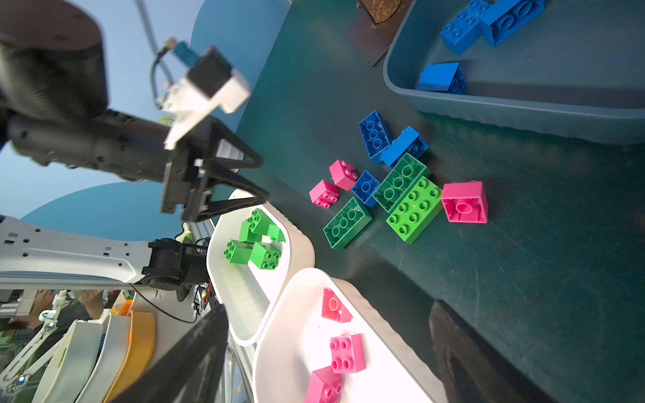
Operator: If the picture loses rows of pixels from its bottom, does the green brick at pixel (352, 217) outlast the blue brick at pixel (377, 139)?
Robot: No.
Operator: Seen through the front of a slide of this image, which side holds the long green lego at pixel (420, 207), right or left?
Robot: Right.
